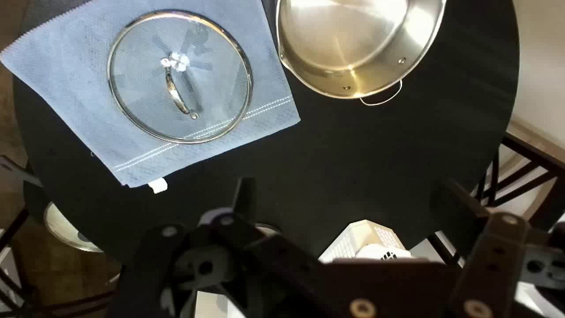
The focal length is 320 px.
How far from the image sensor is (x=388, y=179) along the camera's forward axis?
2.592ft

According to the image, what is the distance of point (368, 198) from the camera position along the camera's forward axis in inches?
32.10

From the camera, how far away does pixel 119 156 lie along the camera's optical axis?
662mm

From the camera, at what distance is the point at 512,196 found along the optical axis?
0.936m

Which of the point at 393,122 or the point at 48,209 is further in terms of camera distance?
the point at 48,209

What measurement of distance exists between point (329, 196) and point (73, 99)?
57.2 centimetres

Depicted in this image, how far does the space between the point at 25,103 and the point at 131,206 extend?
0.285 meters

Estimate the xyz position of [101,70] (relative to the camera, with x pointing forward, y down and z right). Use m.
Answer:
(0.566, -0.156, -0.319)

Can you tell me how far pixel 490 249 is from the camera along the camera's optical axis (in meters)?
0.093

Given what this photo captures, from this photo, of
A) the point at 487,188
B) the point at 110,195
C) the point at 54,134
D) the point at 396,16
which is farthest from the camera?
the point at 487,188

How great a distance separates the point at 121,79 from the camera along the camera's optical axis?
579 millimetres

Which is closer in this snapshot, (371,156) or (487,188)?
(371,156)

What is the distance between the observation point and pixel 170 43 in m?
0.554

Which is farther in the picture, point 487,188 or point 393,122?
point 487,188

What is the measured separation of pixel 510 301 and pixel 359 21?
577 mm

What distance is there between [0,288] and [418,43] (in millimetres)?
1585

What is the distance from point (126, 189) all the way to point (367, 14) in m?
0.605

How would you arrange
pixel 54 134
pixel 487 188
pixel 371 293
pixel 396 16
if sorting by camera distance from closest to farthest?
pixel 371 293 < pixel 396 16 < pixel 54 134 < pixel 487 188

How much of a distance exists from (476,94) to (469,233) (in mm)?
675

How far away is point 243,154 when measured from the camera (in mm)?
697

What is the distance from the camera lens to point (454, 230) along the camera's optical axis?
5.44 inches

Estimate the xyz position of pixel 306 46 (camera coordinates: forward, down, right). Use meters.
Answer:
(0.577, -0.202, 0.040)

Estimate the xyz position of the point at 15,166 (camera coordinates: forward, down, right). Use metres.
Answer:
(0.830, 0.016, -0.689)
